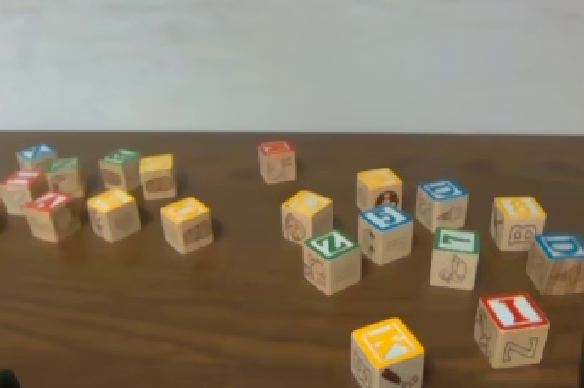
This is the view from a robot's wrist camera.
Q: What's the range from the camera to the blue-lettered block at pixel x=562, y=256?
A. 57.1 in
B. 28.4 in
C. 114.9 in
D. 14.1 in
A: D
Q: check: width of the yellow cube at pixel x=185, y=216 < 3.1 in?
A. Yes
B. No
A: A
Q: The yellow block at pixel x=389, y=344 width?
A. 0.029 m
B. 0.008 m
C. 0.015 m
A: A
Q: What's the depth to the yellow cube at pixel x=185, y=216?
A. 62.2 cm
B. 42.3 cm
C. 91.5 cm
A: B
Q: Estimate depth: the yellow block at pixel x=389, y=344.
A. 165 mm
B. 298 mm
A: B
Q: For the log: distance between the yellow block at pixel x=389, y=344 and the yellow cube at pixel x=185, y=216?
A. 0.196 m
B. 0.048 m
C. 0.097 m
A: A
